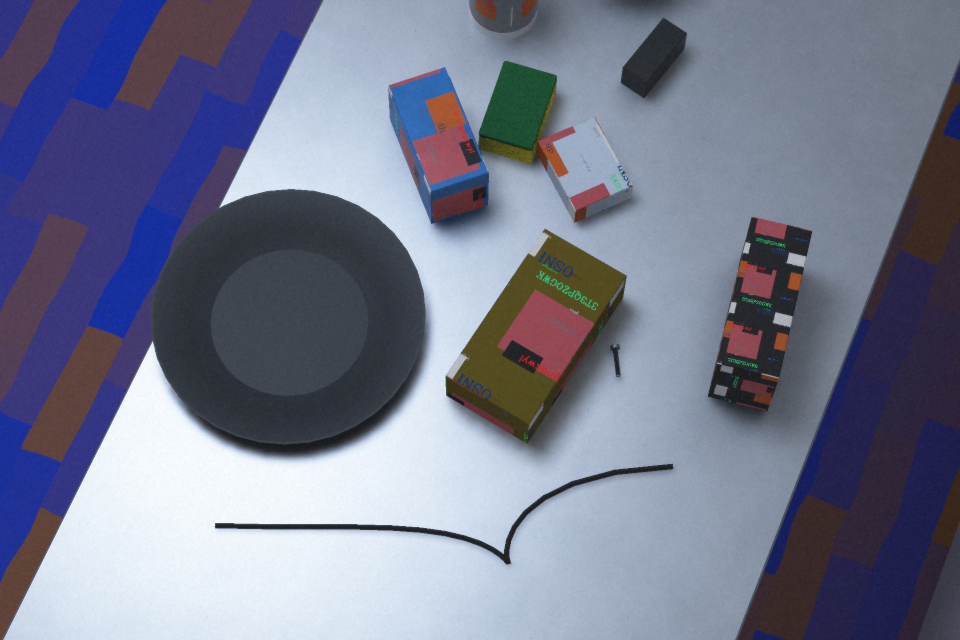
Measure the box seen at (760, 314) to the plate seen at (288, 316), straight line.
46 cm

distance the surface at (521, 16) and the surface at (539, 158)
14 cm

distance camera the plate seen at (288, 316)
236 cm

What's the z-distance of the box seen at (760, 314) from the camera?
227 cm

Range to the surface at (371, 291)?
237 cm

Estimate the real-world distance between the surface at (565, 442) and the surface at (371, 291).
24 cm

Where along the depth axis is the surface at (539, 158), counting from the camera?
243 cm

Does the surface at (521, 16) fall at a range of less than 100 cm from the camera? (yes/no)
No

